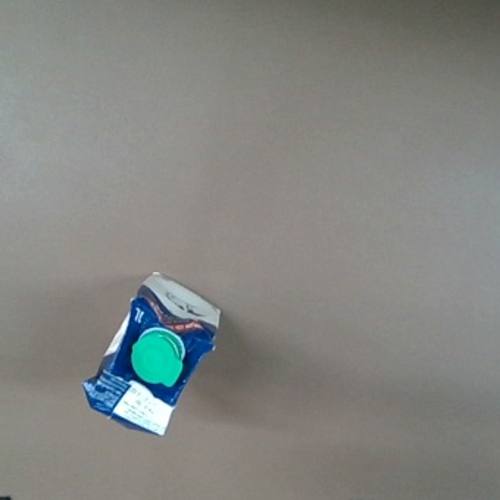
Query: To pick up the green cap, how wide is it across?
Result: About 0.034 meters.
Query: depth from camera for the green cap
Result: 0.358 meters.
